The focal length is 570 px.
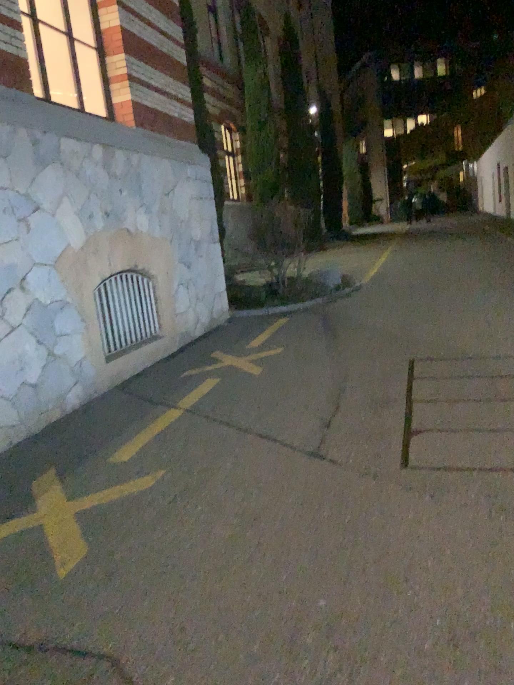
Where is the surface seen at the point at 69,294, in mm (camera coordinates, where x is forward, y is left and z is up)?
(4742, 1551, 339)

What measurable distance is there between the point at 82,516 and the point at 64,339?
2.08 meters

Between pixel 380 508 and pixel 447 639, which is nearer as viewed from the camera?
pixel 447 639

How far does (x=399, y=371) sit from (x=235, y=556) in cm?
271

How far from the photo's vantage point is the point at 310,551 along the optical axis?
239 centimetres

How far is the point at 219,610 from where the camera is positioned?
6.82 ft

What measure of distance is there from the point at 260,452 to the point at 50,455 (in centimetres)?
142

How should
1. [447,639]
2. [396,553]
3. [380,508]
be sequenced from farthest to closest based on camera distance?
[380,508], [396,553], [447,639]

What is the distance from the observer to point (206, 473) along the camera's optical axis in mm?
3240

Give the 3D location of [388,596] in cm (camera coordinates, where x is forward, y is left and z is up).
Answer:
(205, -48, -94)

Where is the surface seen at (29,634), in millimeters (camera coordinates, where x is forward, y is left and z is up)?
(2072, 824, -1090)

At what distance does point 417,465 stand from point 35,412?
110 inches

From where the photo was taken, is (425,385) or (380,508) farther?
(425,385)

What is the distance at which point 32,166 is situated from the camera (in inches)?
174

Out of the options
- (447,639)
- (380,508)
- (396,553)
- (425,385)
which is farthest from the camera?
(425,385)

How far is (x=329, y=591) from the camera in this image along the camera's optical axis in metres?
2.11

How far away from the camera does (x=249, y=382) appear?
16.2 ft

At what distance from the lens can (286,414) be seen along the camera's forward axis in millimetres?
4148

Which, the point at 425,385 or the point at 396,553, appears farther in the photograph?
the point at 425,385

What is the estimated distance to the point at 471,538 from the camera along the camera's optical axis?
239 centimetres

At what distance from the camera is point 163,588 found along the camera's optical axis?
2.26m

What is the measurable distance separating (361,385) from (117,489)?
7.16 ft

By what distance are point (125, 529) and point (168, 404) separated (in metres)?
1.86
